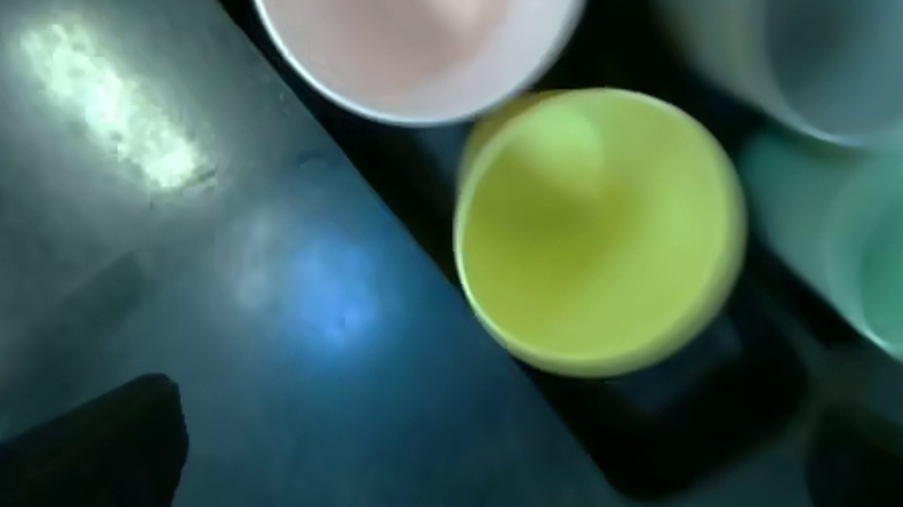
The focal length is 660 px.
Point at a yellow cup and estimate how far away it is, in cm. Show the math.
Location: (599, 236)
Edges: (455, 233), (743, 233)
Size in pixels = 743 - 455 = 288 px
Physical size ≈ 7.4 cm
Depth = focal length × physical size / size in pixels = 660 × 7.4 / 288 = 17.0 cm
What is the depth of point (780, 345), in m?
0.292
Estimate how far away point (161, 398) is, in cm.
9.1
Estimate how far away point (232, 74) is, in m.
0.233
